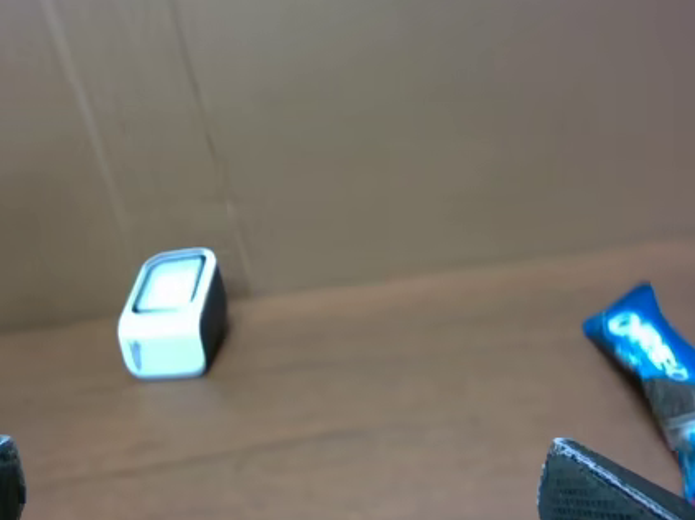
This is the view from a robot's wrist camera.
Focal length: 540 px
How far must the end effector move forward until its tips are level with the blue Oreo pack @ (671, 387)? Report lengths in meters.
approx. 0.20 m

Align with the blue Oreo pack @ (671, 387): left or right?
right

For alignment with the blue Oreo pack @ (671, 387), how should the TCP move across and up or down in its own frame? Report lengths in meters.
right: 0.24 m; down: 0.13 m

